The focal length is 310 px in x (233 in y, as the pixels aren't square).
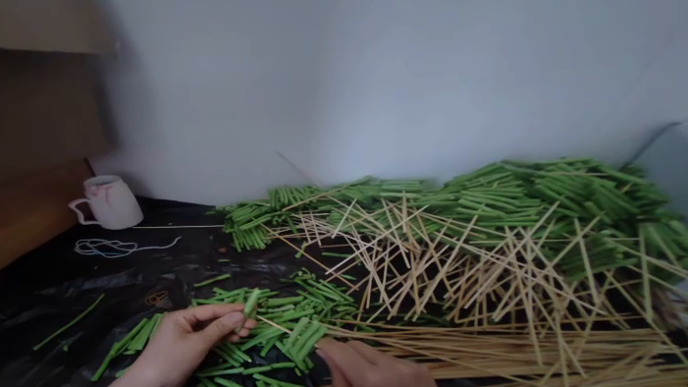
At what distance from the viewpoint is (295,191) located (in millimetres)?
573

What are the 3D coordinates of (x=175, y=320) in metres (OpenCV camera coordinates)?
(-0.149, 0.150, 0.230)

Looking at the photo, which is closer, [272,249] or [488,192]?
[488,192]

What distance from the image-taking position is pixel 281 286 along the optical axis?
399 millimetres

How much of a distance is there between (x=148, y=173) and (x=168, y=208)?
101 mm

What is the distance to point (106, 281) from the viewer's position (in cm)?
35.8

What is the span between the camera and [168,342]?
204mm

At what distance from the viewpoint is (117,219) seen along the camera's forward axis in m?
0.50

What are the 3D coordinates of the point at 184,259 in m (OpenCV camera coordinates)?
(-0.252, 0.132, 0.442)

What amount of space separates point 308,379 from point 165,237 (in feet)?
1.36

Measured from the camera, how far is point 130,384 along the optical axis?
16.5 centimetres

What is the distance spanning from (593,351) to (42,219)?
0.79 meters

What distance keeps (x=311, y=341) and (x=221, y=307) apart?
3.80 inches

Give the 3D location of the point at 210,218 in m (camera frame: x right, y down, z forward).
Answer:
(-0.260, 0.057, 0.582)

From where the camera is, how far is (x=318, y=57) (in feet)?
1.68

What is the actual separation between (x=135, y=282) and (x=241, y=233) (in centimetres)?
20.7

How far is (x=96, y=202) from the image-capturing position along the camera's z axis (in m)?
0.47

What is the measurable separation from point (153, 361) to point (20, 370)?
0.20 meters

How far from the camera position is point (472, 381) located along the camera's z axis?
0.30m
